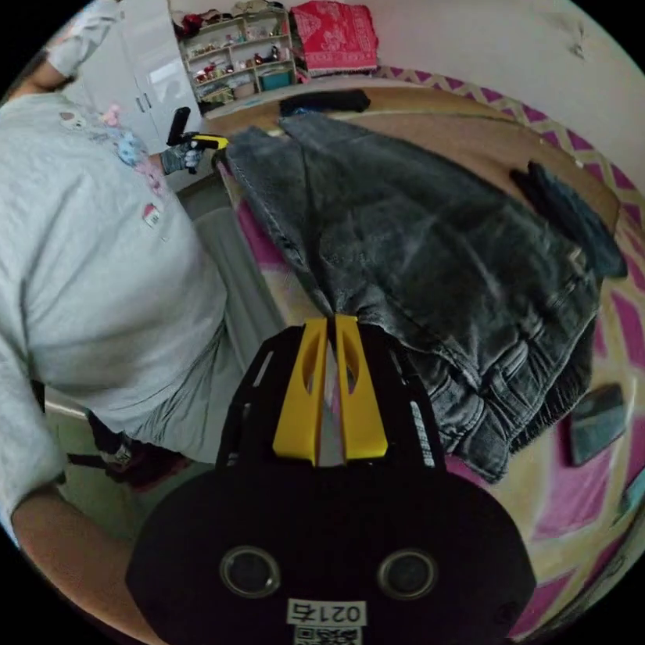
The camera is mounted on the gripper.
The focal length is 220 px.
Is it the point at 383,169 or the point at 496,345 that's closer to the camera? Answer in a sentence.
The nearer one is the point at 496,345.

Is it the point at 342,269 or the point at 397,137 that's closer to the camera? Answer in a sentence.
The nearer one is the point at 342,269.

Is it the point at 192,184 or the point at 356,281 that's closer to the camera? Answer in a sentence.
The nearer one is the point at 356,281.

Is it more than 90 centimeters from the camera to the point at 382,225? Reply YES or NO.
NO

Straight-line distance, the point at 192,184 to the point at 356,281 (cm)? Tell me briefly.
349.2 centimeters or so.

